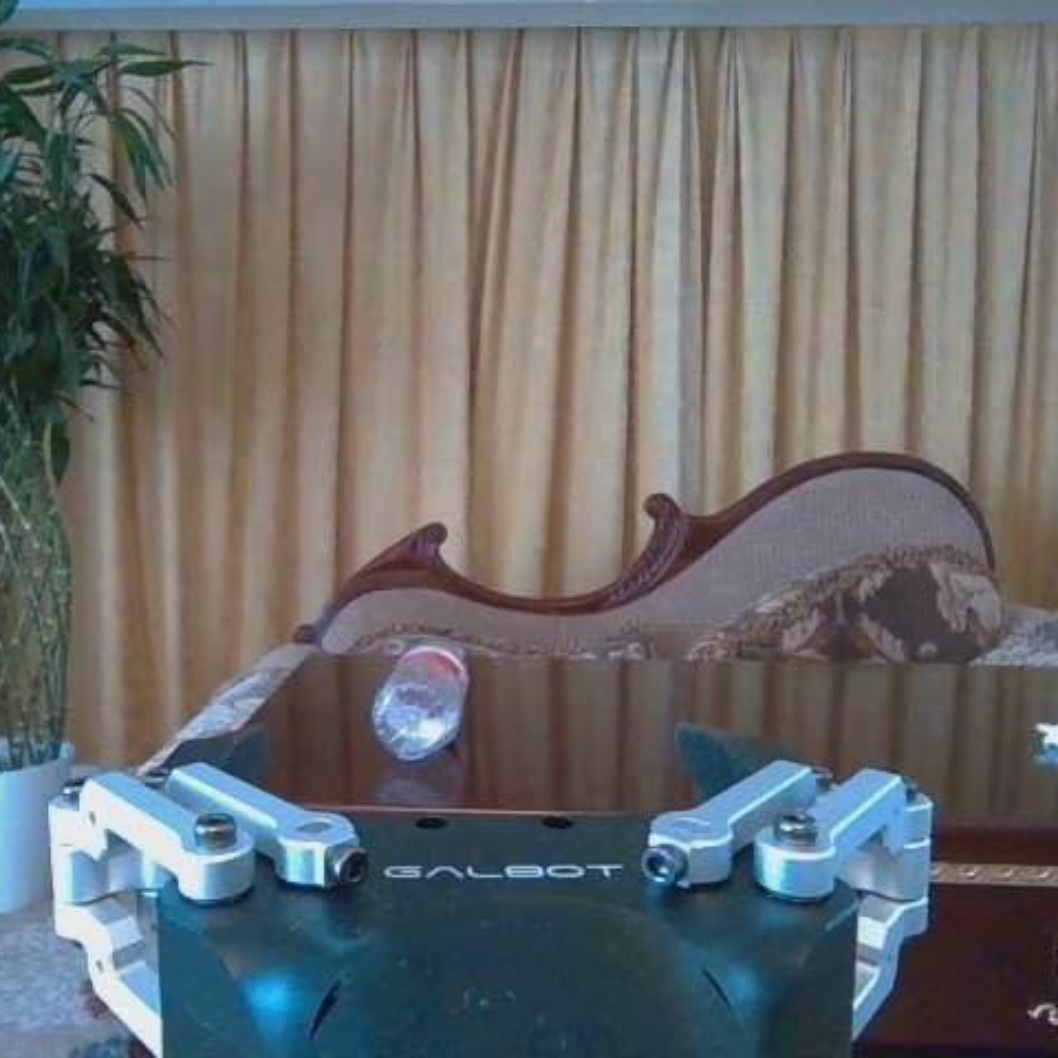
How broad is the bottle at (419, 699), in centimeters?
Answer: About 6.4 cm
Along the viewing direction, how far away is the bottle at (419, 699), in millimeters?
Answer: About 638 mm
